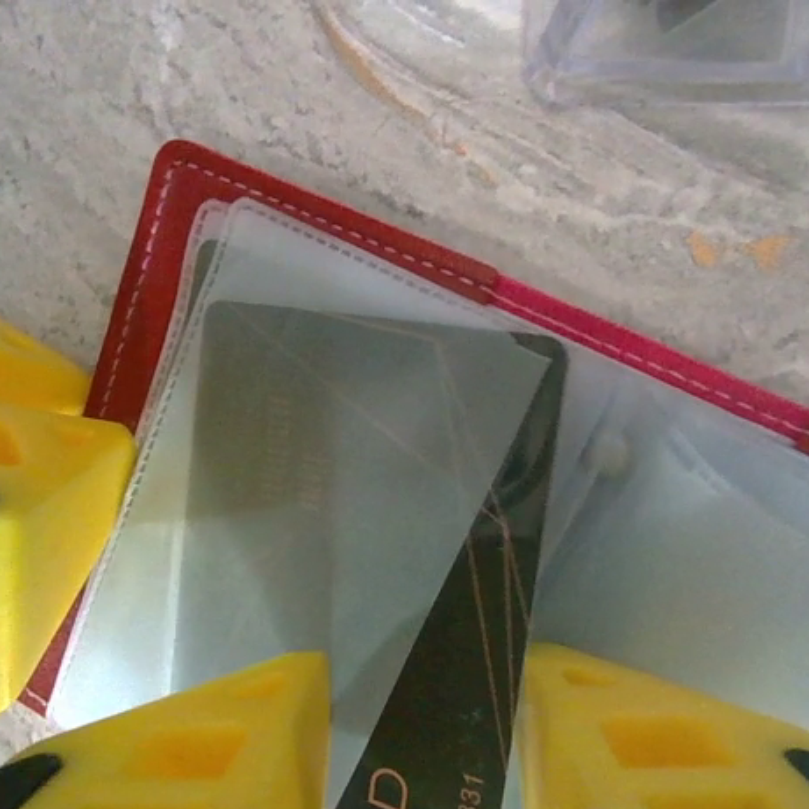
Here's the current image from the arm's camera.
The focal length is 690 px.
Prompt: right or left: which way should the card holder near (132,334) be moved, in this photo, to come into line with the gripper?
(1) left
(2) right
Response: (2)

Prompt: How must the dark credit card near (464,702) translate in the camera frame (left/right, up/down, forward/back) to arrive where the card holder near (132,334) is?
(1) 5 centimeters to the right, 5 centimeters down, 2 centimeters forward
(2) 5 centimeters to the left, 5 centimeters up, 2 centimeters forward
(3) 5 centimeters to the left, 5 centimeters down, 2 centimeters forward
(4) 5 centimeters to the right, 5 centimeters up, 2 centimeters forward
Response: (2)

